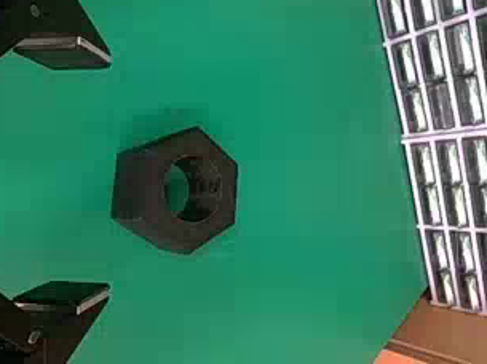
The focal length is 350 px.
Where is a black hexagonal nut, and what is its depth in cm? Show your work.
Position in the image: (178, 232)
Edge pixels: (116, 186), (236, 193)
Span in the image = √((236 − 116)² + (193 − 186)²) = 120 px
True span ≈ 9.2 cm
Distance = focal length × true span / span in the image = 350 × 9.2 / 120 = 26.8 cm
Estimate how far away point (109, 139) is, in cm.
26.7
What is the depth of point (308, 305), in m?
0.42
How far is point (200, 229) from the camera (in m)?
0.26
